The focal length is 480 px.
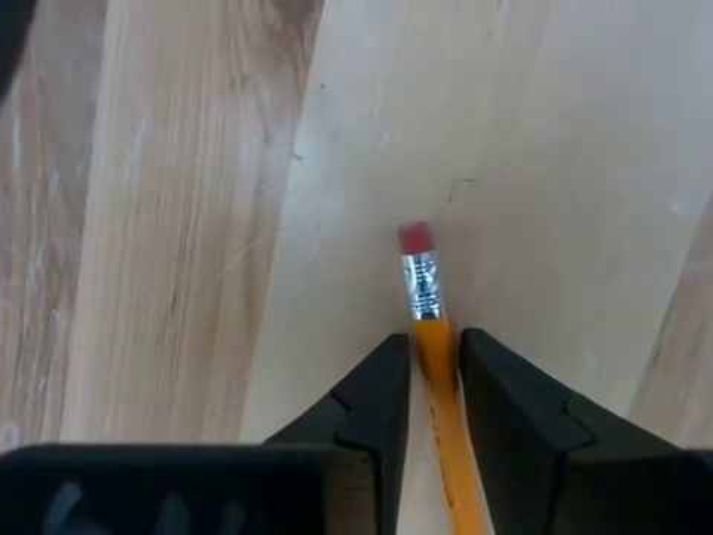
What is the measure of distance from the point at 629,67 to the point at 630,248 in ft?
0.118

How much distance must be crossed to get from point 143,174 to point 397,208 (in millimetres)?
54

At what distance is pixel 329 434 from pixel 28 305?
89 millimetres

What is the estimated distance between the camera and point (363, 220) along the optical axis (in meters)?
0.102

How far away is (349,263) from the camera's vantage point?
0.104 meters

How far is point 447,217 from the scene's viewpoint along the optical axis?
99mm

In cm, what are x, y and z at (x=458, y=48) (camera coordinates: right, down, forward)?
(2.0, -4.2, 9.2)

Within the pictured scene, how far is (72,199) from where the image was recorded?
108mm

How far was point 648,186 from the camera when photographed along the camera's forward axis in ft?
0.305

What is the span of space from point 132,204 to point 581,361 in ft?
0.340

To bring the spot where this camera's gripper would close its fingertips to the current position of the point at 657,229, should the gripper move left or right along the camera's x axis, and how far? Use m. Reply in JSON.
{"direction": "right", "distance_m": 0.043}

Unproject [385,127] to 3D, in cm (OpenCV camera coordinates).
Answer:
(0.6, -2.8, 9.7)

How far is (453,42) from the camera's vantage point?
0.092 metres

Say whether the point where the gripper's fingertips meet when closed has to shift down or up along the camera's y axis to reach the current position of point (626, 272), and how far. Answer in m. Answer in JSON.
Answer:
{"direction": "up", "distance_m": 0.019}

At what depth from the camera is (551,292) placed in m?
0.100

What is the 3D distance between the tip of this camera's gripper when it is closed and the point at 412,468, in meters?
0.029

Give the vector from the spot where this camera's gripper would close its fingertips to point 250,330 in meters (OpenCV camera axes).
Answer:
(-0.043, -0.006, 0.002)

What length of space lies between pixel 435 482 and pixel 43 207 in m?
0.108

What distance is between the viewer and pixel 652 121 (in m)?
0.090

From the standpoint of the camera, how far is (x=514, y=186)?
9.6cm

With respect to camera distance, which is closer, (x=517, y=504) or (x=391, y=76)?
(x=517, y=504)

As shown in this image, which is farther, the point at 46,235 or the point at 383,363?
the point at 46,235

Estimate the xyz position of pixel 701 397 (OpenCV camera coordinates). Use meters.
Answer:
(0.078, 0.029, 0.102)

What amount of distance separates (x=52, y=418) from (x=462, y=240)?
107 millimetres
